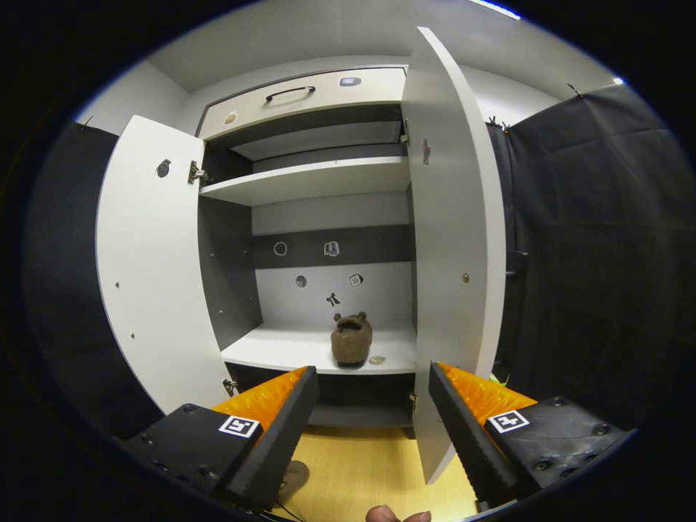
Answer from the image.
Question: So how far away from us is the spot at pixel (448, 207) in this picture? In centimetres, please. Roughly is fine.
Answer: 20 centimetres or so.

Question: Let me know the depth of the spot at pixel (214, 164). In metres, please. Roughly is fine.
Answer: Depth: 0.47 metres.

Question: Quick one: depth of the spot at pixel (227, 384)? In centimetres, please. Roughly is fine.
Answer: Maybe 45 centimetres.

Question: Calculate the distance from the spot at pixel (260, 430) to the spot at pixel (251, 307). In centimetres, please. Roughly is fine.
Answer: That's roughly 69 centimetres.

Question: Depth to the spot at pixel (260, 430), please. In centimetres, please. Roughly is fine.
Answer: 6 centimetres, roughly.

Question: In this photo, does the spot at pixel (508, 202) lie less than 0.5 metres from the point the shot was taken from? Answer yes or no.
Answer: no

